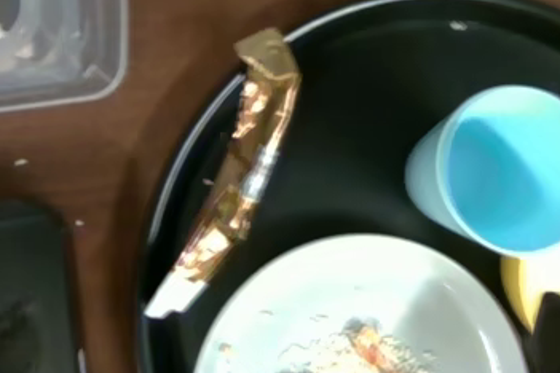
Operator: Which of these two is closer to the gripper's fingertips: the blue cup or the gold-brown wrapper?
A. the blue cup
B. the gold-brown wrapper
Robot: B
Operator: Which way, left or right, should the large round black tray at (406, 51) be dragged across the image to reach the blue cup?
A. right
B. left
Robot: A
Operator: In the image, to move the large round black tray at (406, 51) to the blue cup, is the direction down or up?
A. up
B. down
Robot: B
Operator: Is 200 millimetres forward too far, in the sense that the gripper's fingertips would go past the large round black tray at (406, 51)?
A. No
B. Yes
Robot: A
